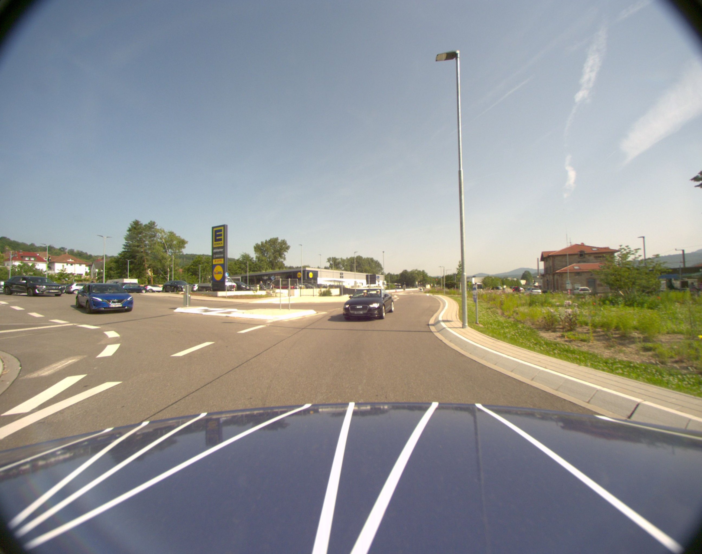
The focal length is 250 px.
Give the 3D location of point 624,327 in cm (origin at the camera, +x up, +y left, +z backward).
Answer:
(-109, -617, -560)

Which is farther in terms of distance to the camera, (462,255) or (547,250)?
(547,250)

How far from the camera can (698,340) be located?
5188 mm

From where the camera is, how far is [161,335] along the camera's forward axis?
8.90 metres

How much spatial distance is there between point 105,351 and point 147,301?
17834mm

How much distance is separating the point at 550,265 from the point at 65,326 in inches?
3000

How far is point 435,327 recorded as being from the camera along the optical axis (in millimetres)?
8356

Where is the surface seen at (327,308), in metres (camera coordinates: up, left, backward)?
(-2.09, 1.80, -18.11)

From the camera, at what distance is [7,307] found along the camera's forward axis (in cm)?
1440

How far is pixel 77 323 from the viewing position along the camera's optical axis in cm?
1165

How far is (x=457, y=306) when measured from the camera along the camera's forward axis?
46.1 ft

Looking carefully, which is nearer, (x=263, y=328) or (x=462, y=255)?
(x=462, y=255)

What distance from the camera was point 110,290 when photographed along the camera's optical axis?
1542cm

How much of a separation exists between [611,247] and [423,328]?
65.6 m

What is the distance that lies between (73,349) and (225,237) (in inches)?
939

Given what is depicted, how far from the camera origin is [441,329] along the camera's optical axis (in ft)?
24.6

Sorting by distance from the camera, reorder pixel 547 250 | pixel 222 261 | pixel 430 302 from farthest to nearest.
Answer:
pixel 547 250 → pixel 222 261 → pixel 430 302

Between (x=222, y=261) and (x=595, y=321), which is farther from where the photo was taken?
(x=222, y=261)

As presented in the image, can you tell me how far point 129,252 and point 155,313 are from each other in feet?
276

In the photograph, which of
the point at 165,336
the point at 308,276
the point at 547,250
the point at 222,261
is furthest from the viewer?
the point at 308,276

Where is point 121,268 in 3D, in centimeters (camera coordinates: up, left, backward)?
(348, 7327, -7829)

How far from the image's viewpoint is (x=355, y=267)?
45346 mm

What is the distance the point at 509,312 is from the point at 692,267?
34939 mm
